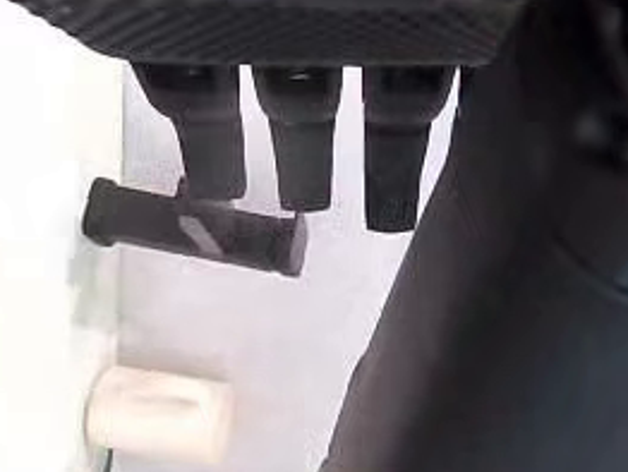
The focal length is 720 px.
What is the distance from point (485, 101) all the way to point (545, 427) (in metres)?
0.030

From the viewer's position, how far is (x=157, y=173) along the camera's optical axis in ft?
2.055

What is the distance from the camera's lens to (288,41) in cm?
7.9

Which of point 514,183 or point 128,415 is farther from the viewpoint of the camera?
point 128,415

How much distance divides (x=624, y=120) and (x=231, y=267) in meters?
0.607

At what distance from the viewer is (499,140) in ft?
0.199

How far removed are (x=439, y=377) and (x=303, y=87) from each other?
0.255ft

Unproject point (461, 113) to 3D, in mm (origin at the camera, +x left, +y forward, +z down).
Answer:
(-14, 68, -11)

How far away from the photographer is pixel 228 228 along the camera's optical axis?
61.7cm

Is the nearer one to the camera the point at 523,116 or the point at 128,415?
the point at 523,116

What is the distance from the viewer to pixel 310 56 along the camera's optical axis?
8.2 centimetres

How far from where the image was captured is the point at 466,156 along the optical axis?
0.215 ft

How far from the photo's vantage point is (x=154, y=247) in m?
0.630

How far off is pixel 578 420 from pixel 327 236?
0.579 meters

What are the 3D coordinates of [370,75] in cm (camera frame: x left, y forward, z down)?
(-1.1, 13.1, -2.9)

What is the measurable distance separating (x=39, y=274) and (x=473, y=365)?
0.626 meters

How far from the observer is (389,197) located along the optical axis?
0.488 feet

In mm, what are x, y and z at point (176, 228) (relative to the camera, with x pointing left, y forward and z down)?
(114, 621, -5)

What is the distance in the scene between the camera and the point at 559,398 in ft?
0.200

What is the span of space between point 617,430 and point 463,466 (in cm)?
1.5
